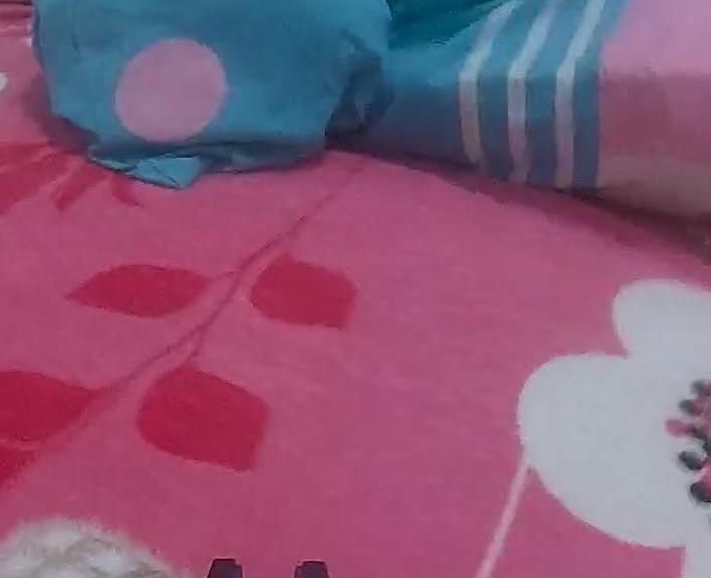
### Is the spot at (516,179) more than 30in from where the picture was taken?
No.

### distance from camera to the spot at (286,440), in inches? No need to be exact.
9in.

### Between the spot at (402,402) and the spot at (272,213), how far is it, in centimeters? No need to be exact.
14cm.

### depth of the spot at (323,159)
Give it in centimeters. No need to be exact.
42cm.

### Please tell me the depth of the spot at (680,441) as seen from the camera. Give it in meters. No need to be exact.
0.27m.

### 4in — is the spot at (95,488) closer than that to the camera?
No.

